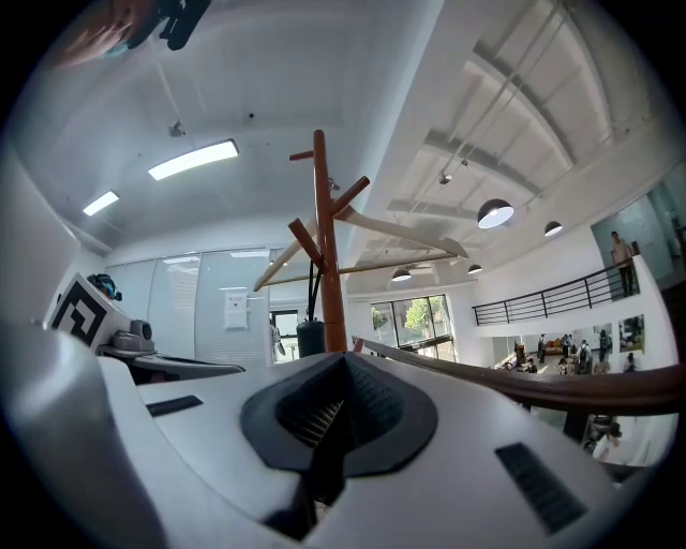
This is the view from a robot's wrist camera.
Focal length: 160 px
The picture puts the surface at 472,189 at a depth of 2.70 metres.
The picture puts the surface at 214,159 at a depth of 1.20 metres.
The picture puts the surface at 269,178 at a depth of 2.35 metres.
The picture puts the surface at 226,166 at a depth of 1.87 metres.
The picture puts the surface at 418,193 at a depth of 2.92 metres.
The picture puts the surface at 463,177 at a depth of 2.43 metres.
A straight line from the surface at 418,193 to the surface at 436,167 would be 0.66 metres long.
